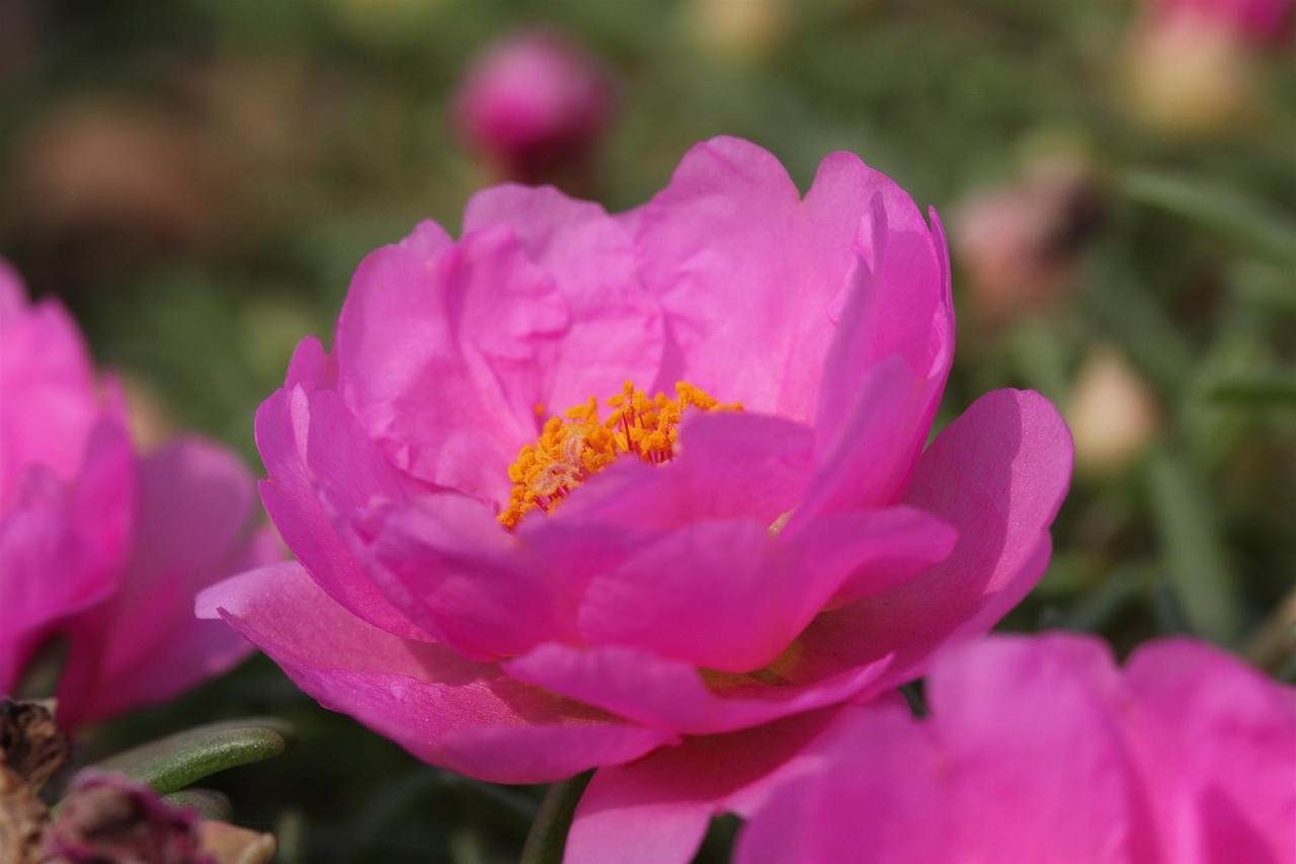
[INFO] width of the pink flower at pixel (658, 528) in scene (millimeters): 37
